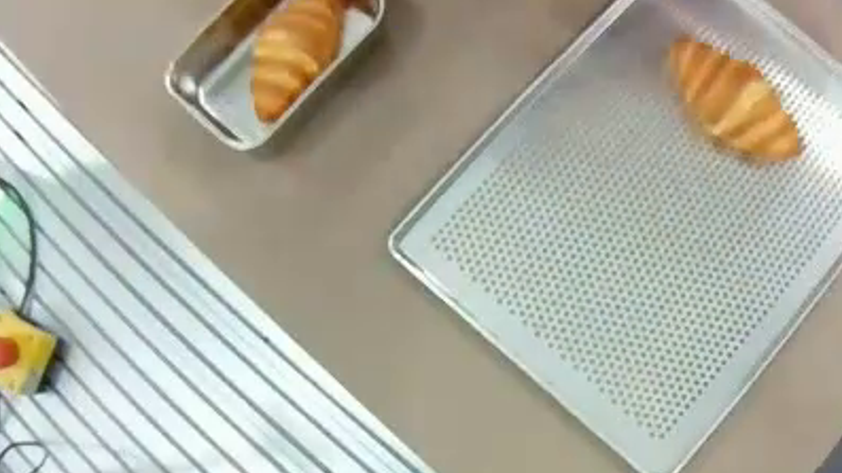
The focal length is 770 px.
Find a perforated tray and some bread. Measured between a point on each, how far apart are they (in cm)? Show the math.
Perforated tray: pixel (641, 266), depth ≈ 63.5 cm
Bread: pixel (734, 107), depth ≈ 60.2 cm
Difference across the image ≈ 15.4 cm
Depth difference = 63.5 - 60.2 = 3.3 cm
Distance = √(difference across the image² + depth difference²) = √(15.4² + 3.3²) = 15.7 cm
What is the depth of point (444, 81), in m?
0.654
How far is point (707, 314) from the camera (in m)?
0.630
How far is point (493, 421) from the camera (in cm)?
62.8
